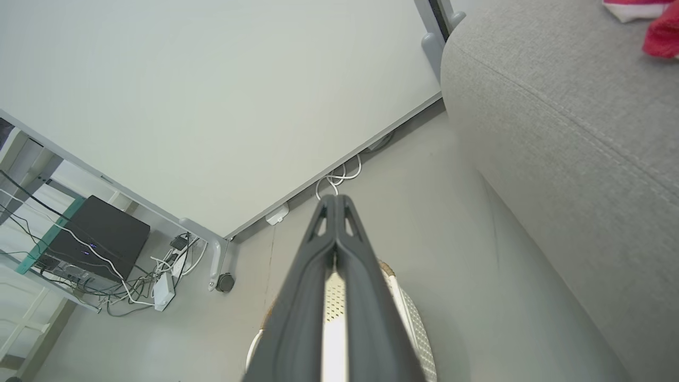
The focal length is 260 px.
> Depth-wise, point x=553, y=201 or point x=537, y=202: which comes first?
Point x=553, y=201.
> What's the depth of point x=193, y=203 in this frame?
882 millimeters.
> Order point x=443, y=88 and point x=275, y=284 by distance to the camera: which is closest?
Point x=443, y=88.
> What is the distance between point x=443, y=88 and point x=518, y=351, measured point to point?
430 millimeters.
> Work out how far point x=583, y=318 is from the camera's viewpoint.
356 millimeters.
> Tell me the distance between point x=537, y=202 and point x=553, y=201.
37 millimeters.
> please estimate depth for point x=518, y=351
380 millimeters.
